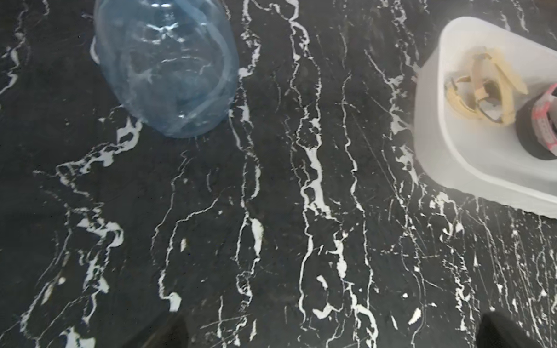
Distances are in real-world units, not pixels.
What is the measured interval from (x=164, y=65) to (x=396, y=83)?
0.230 m

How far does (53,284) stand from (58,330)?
27 millimetres

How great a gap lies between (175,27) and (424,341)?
11.03 inches

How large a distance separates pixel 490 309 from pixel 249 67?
26.5cm

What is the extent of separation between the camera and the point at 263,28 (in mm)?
308

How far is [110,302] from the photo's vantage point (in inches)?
9.23

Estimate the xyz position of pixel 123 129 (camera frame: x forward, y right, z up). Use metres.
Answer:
(0.266, -0.117, 0.034)

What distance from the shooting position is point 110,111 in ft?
0.882

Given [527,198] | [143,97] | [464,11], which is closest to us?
[143,97]

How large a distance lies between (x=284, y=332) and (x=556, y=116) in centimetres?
33.9

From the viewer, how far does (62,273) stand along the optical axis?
0.775ft

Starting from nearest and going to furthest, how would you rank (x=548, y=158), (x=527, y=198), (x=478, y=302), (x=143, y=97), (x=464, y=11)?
(x=143, y=97) → (x=527, y=198) → (x=478, y=302) → (x=548, y=158) → (x=464, y=11)

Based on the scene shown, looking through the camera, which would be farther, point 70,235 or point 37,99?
point 37,99

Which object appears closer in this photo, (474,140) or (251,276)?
(251,276)

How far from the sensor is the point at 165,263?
24.4cm

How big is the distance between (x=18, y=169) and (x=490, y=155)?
16.12 inches

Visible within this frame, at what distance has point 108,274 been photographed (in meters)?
0.239

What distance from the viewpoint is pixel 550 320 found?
26.4 cm

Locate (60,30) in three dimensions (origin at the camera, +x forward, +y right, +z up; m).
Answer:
(0.282, -0.174, 0.112)

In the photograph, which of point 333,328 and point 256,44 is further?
point 256,44

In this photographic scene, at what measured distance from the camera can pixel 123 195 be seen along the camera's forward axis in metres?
0.253

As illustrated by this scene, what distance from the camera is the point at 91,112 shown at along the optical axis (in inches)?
10.51

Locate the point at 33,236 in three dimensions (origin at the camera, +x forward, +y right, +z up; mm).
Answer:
(240, -158, -37)
